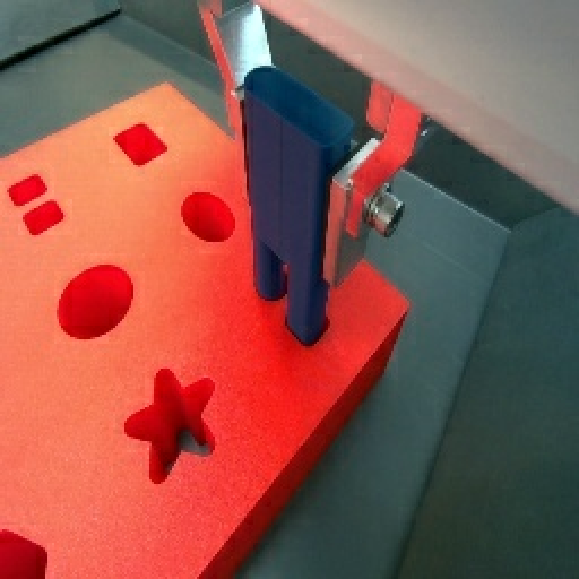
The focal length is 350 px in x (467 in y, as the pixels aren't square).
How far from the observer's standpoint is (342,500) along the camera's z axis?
18.1cm

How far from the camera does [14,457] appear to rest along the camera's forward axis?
13.6 cm

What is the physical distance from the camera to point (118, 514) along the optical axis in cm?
12.8

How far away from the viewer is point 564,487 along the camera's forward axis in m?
0.14

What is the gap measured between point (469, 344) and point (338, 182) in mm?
170

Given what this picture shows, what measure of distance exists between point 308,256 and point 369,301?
2.56 inches

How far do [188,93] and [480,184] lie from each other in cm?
28.6

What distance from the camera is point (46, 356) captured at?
158 millimetres

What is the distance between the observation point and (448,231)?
0.28 metres

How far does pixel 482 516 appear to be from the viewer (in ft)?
0.50

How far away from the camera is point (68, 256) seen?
0.609ft

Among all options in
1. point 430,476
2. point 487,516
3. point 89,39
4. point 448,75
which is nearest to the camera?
point 448,75

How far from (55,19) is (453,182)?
0.46 meters

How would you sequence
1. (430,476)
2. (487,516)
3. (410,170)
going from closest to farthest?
(487,516)
(430,476)
(410,170)

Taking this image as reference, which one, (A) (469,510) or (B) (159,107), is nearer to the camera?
(A) (469,510)

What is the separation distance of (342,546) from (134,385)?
11.4 cm

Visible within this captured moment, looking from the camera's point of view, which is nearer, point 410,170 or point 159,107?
point 159,107

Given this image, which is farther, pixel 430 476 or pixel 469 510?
pixel 430 476

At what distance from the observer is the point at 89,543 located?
0.12 metres

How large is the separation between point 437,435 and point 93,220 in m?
0.22

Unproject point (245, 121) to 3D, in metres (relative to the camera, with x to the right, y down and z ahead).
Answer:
(-0.014, -0.046, 0.129)

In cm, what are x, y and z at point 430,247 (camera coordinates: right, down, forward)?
(11.5, -2.4, 27.3)

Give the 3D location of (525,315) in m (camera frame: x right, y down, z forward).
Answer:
(0.147, 0.012, 0.211)
